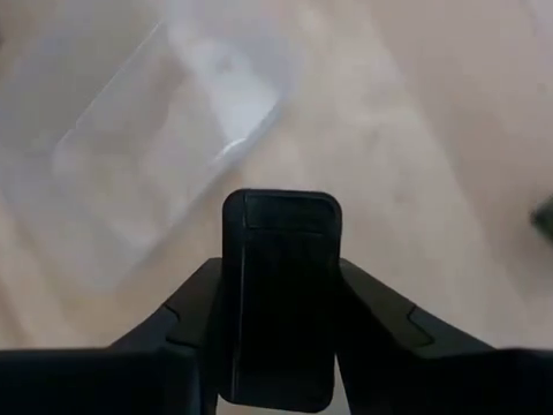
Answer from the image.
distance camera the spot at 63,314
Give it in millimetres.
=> Estimated at 306mm.
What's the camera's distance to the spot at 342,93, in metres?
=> About 0.291m.
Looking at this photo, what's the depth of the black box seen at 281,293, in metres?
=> 0.091m, roughly.
